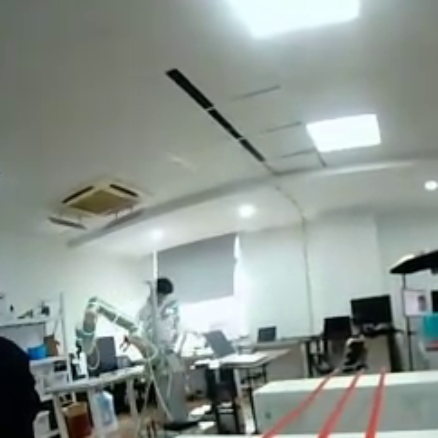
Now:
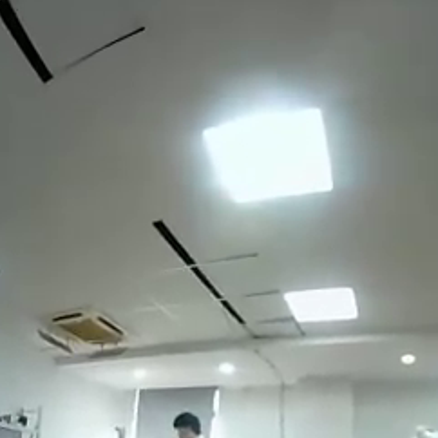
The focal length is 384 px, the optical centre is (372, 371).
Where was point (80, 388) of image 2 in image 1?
[98, 263]
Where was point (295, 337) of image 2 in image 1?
[317, 169]
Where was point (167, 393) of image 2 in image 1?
[186, 248]
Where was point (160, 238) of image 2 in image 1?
[174, 86]
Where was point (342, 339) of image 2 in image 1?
[365, 167]
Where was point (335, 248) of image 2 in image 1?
[359, 74]
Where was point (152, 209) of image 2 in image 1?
[164, 59]
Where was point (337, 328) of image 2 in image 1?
[360, 156]
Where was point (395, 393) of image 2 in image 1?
[419, 220]
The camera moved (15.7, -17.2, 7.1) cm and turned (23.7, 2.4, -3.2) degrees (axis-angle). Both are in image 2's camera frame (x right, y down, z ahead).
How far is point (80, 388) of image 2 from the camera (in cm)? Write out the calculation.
In image 1: (98, 263)
Lens distortion: too large to triangulate
Estimated depth ≈ 446.0 cm
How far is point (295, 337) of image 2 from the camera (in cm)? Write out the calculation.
In image 1: (317, 169)
Lens distortion: too large to triangulate
Estimated depth ≈ 406.3 cm
